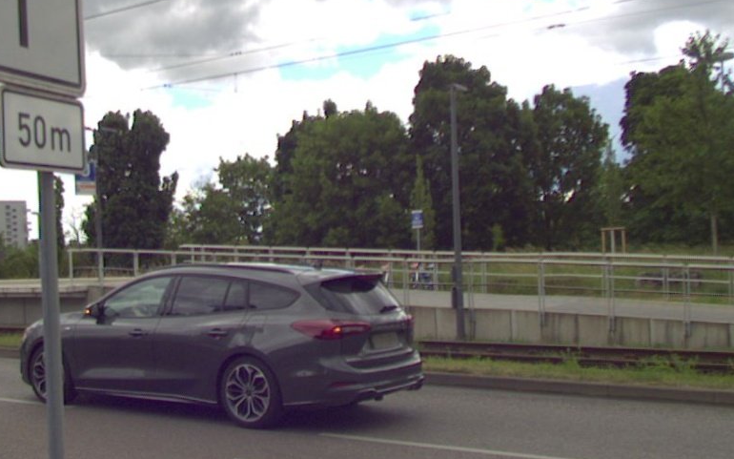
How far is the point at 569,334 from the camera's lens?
17.6 meters

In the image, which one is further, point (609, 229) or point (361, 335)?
point (609, 229)

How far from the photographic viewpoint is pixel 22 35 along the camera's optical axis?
3.85 meters

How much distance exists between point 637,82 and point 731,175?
1566 centimetres

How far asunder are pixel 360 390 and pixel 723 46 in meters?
27.7

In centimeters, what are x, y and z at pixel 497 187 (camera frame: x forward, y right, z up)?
(4423, 566, 182)

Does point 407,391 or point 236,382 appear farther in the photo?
point 236,382

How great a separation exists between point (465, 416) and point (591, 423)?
112 centimetres

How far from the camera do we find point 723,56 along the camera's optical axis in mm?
32853

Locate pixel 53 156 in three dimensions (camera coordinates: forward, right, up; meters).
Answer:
(4.06, -1.38, 0.32)

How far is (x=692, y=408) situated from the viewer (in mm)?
9514

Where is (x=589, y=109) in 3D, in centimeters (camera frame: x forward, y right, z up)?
(4936, 1073, 574)

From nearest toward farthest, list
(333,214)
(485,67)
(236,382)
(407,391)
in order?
(407,391) → (236,382) → (333,214) → (485,67)

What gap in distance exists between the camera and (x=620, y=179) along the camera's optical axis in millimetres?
37252

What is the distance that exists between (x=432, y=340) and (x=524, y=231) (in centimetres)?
4059

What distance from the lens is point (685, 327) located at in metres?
16.6

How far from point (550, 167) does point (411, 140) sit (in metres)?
6.77

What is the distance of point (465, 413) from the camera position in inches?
362

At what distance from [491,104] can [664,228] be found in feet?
30.8

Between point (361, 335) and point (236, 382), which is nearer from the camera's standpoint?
point (361, 335)

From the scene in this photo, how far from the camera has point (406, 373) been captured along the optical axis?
7.69 meters

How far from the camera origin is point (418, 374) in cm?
773

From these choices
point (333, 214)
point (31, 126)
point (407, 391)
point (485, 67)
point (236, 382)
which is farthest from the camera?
point (485, 67)
